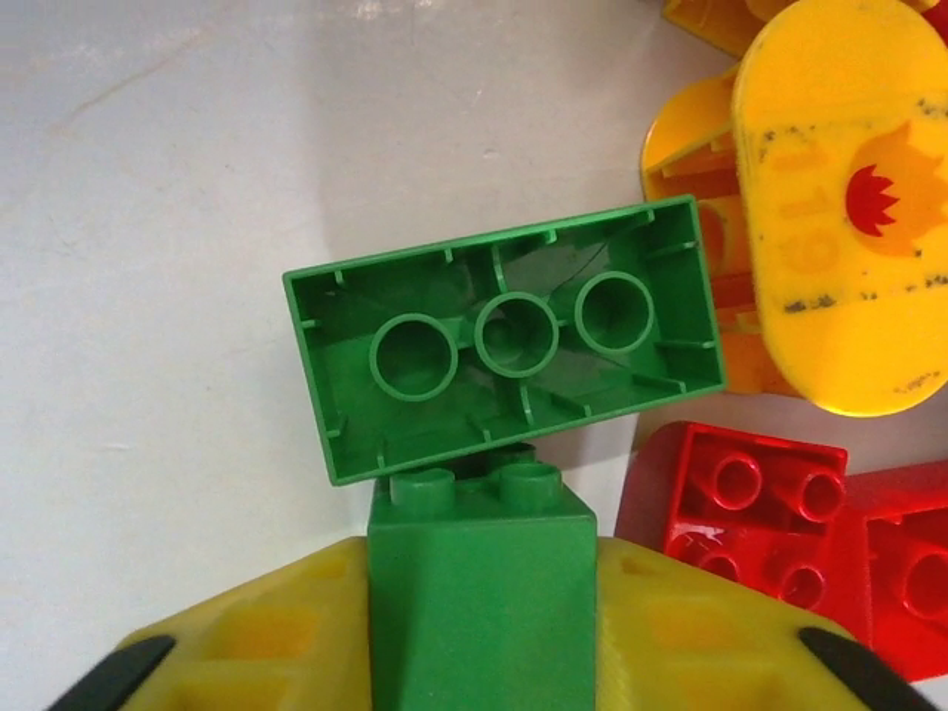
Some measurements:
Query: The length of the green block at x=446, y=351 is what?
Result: 6.2 centimeters
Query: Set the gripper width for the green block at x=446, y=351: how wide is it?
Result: 3.1 centimeters
